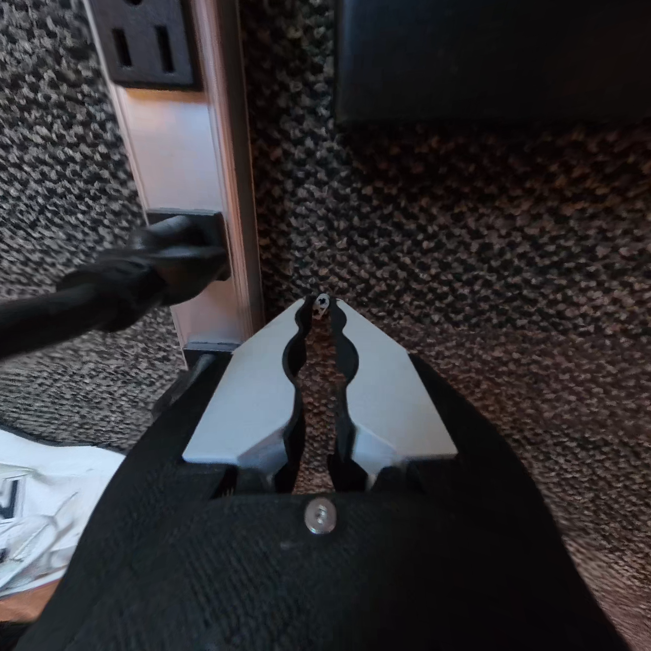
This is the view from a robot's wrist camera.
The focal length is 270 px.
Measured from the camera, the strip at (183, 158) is 9.9 cm away.
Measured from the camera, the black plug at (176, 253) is 8.4 cm away.
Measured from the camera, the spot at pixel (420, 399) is 7.8 cm away.
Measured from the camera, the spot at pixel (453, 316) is 14.7 cm away.
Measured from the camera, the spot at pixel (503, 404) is 16.9 cm away.
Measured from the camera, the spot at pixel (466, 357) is 15.8 cm away.
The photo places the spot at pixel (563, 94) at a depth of 7.9 cm.
